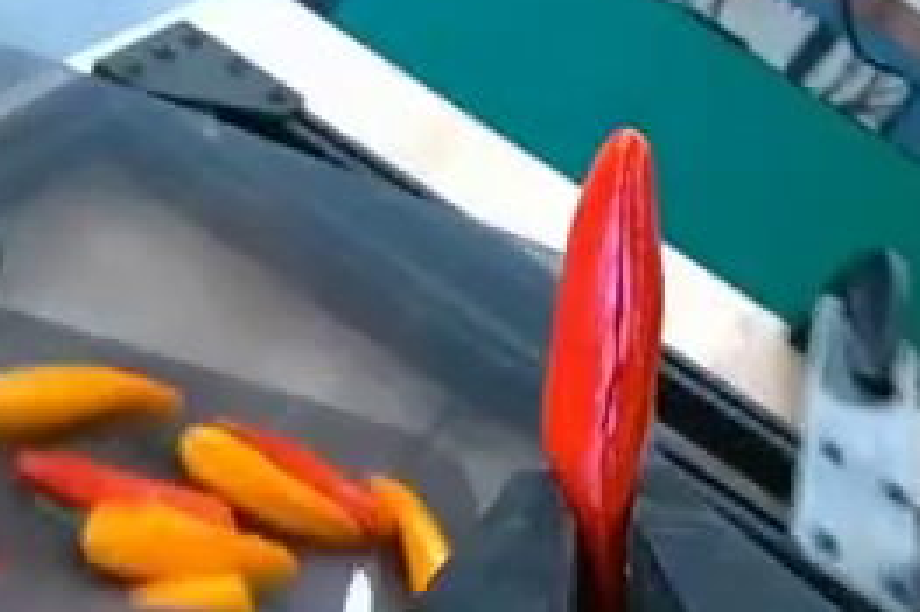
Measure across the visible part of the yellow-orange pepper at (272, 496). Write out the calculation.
True size ≈ 5.4 cm
Opposite edges: (182, 436), (345, 544)
Size in pixels = √((345 − 182)² + (544 − 436)²) = 196 px
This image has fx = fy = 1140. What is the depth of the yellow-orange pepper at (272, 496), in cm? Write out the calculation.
Distance = focal length × true size / size in pixels = 1140 × 5.4 / 196 = 31.4 cm
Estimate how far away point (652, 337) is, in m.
0.10
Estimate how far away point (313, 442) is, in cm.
35.0
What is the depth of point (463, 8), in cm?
136.2
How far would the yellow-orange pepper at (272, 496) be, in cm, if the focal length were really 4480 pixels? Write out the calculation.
Distance = focal length × true size / size in pixels = 4480 × 5.4 / 196 = 123.4 cm
